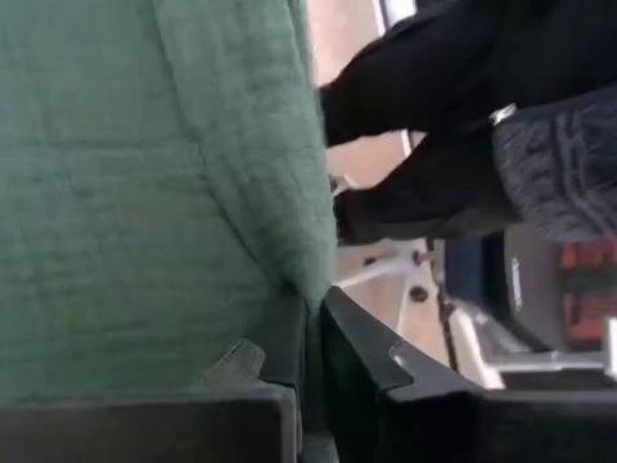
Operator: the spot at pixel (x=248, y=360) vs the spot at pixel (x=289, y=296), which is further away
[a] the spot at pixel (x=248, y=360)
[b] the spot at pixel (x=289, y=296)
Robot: b
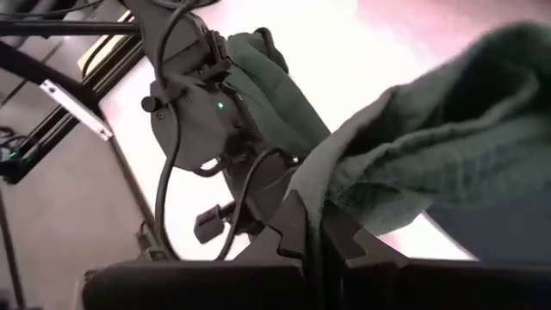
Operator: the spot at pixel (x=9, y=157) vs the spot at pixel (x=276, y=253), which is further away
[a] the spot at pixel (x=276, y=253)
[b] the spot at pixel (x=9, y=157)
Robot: b
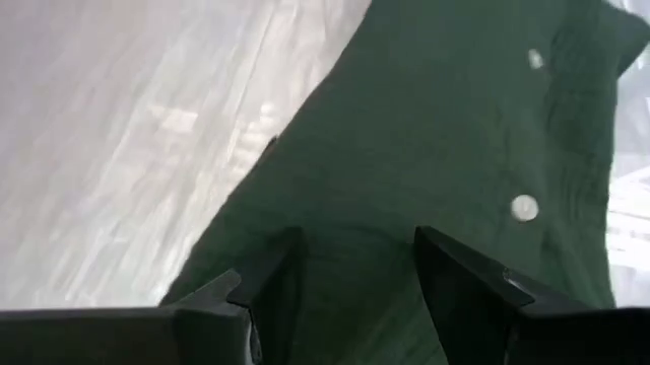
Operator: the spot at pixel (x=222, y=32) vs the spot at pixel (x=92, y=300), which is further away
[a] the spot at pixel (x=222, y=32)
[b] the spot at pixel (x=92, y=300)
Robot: a
